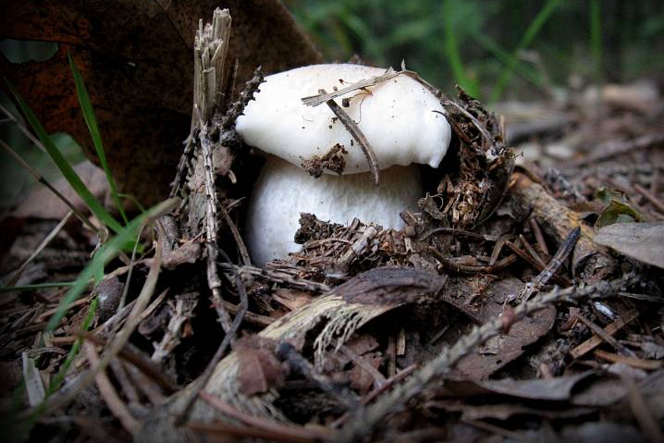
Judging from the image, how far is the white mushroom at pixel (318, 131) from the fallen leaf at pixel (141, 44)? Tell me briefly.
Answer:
Looks like 68 millimetres.
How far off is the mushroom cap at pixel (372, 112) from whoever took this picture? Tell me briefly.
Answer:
About 139 millimetres from the camera.
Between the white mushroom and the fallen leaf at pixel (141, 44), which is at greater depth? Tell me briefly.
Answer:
I think the fallen leaf.
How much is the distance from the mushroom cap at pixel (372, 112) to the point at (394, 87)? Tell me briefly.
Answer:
I'd say 11 millimetres.
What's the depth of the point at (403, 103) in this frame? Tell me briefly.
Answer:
141 millimetres, roughly.
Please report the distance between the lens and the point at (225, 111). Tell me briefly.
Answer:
About 159 millimetres from the camera.
